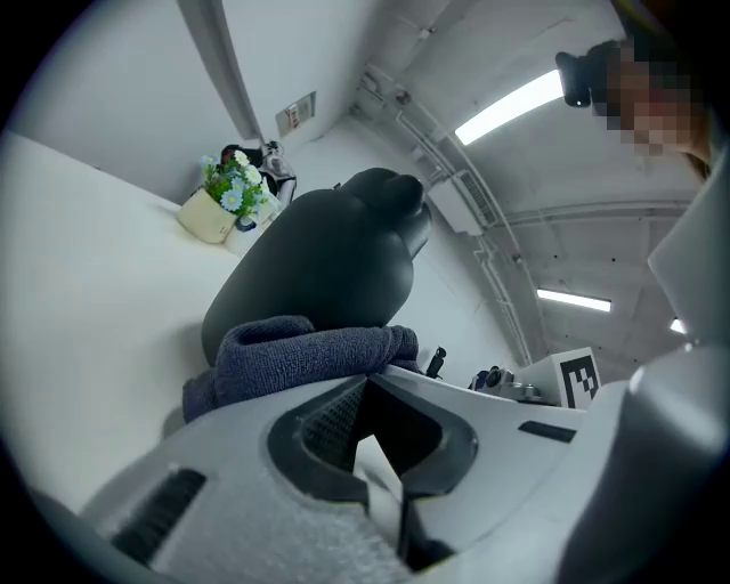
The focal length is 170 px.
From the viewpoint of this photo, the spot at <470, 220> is 2.40 m away.
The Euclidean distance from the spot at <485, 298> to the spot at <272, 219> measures 4.48 m.
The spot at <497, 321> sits 3.94 m from the camera.
